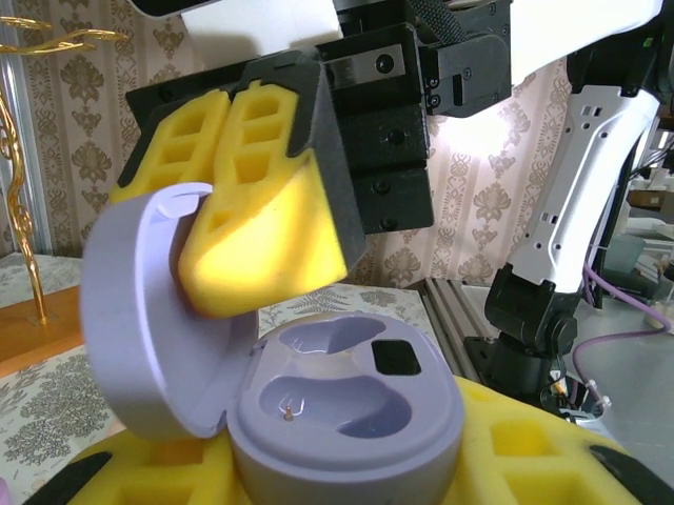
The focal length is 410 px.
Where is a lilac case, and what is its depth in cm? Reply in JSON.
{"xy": [348, 405], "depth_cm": 7.1}
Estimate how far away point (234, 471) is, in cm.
6.0
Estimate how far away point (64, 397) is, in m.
0.41
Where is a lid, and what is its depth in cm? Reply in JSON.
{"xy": [137, 316], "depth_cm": 5.5}
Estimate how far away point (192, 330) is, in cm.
7.4
